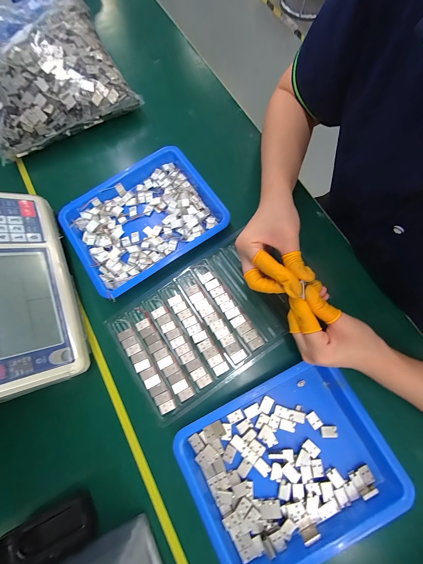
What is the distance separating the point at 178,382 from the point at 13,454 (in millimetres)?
424

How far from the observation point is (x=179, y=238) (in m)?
0.34

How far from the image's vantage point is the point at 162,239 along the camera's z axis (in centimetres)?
33.2

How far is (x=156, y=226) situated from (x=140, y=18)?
0.47m

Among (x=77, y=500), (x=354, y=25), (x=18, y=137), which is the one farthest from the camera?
(x=18, y=137)

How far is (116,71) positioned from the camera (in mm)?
384

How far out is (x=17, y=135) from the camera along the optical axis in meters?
0.36

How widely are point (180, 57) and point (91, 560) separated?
755mm

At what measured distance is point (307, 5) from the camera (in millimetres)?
1677

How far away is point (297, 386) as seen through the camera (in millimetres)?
271

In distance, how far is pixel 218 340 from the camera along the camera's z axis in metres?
0.29

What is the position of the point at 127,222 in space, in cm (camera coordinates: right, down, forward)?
(-13.4, -9.1, 34.9)

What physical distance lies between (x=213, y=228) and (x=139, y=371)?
22.2 centimetres

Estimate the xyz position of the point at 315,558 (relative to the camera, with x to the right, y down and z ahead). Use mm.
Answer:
(106, 283, 203)

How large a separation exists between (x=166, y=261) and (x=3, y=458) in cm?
50.4

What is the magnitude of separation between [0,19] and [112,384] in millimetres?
602

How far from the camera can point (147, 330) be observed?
0.967ft

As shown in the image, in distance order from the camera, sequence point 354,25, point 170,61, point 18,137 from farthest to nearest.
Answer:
point 170,61 → point 18,137 → point 354,25

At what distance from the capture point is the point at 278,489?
236 mm

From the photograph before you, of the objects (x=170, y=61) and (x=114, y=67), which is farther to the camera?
(x=170, y=61)

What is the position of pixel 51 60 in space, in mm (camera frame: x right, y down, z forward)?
(-244, -333, 348)

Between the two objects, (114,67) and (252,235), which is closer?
(252,235)
